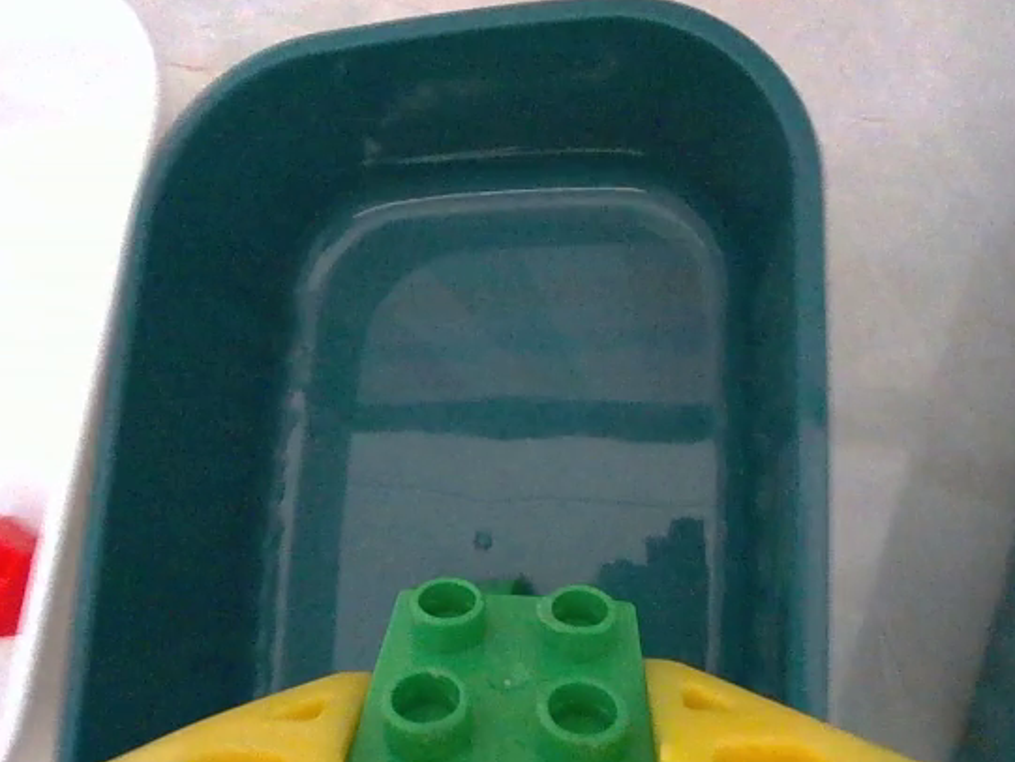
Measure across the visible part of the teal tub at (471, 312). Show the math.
Physical span: about 16.4 cm
Edge pixels: (107, 404), (825, 347)
Apparent span = sqrt((825 - 107)^2 + (404 - 347)^2) = 720 px
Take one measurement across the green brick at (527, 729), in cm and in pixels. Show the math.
Physical span: about 2.9 cm
Edge pixels: (359, 729), (650, 729)
Apparent span = 650 - 359 = 291 px
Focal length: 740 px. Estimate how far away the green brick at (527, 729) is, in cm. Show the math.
Depth = focal length * physical span / apparent span = 740 * 2.9 / 291 = 7.4 cm
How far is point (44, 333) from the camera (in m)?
0.273
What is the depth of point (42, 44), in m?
0.236
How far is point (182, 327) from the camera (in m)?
0.206
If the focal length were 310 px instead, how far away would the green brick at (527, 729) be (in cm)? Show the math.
Depth = focal length * physical span / apparent span = 310 * 2.9 / 291 = 3.1 cm
